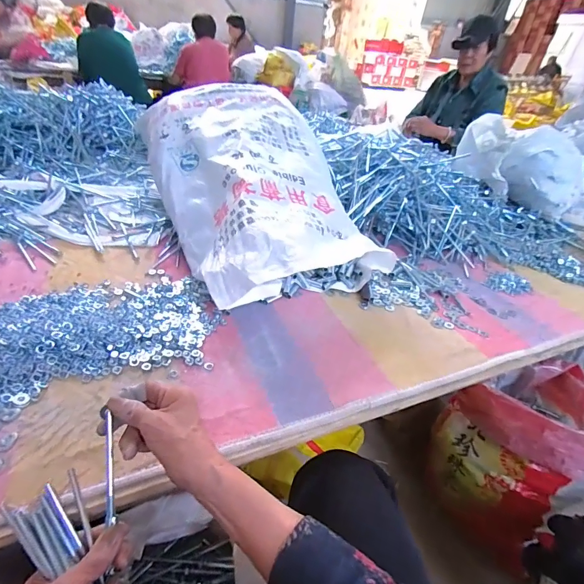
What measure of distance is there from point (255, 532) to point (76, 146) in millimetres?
1307

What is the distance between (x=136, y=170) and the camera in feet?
3.95

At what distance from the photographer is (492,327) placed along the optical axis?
720 mm

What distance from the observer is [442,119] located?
2.02 m

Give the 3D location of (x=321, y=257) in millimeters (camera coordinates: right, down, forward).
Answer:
(51, -59, 642)

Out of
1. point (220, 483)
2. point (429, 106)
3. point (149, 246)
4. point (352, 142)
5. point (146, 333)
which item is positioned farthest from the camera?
point (429, 106)

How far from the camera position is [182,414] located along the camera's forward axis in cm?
36.6

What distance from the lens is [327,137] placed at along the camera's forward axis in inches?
46.40

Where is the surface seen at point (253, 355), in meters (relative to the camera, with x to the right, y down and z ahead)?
(-0.063, 0.103, 0.602)

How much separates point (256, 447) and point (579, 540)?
1.781ft

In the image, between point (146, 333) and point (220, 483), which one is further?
point (146, 333)

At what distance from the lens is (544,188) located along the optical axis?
1.10m

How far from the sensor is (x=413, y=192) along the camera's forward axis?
3.147 feet

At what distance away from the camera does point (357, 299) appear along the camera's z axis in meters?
0.76

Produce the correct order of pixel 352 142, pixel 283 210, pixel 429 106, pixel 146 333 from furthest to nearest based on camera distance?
pixel 429 106 > pixel 352 142 > pixel 283 210 > pixel 146 333

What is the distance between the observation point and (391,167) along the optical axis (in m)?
0.99

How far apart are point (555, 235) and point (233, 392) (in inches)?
41.02

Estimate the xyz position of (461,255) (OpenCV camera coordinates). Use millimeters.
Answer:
(426, -93, 928)

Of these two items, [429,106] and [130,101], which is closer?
[130,101]

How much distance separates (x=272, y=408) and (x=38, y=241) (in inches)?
26.44

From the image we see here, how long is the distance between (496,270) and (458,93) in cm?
148.0

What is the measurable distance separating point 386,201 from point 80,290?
0.73m
